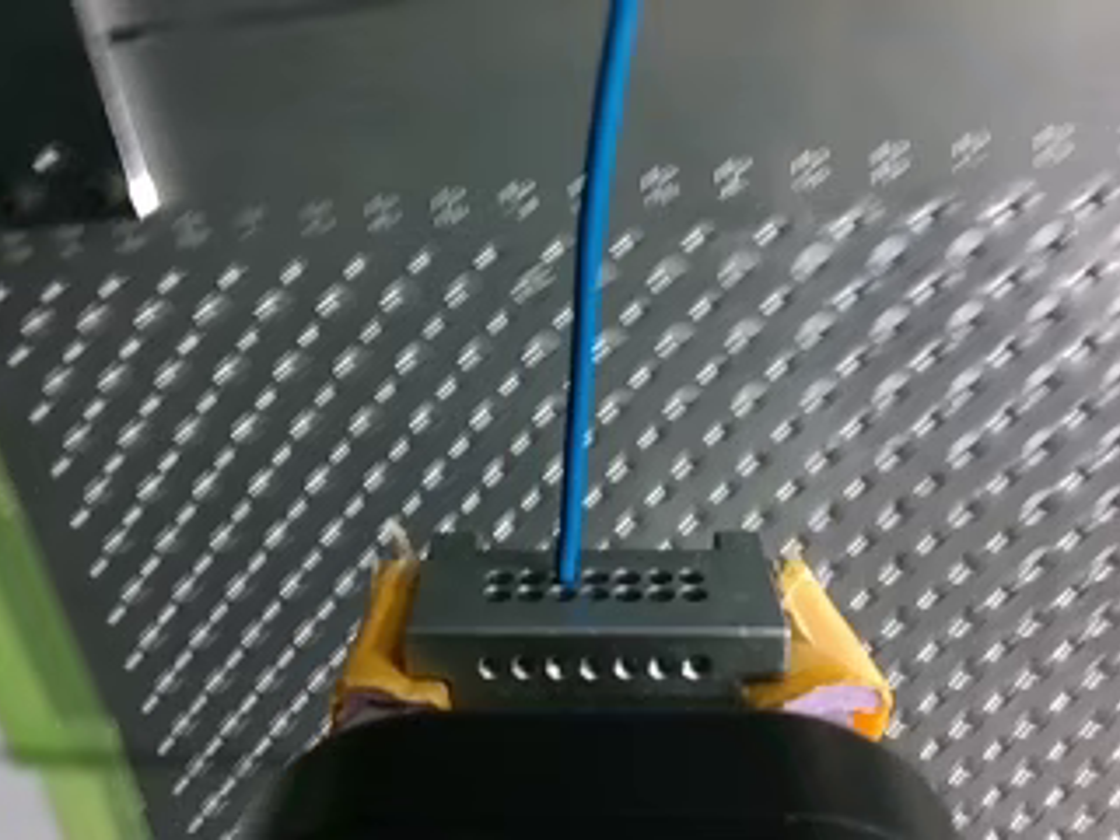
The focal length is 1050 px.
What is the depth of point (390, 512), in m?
0.34
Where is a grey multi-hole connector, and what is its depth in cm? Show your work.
Position in the image: (649, 638)
Opposite edges: (411, 619), (782, 619)
Size in pixels = 782 - 411 = 371 px
Actual size ≈ 4.0 cm
Distance = focal length × actual size / size in pixels = 1050 × 4.0 / 371 = 11.3 cm
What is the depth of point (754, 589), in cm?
11.8
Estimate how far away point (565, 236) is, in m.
0.30
